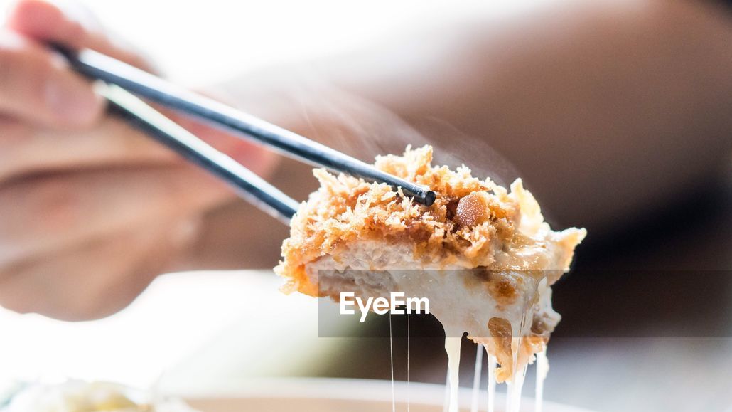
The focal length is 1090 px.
Input: What is the depth value of the black chopsticks at pixel (221, 121)? Give it in millimeters.
Output: 268 mm
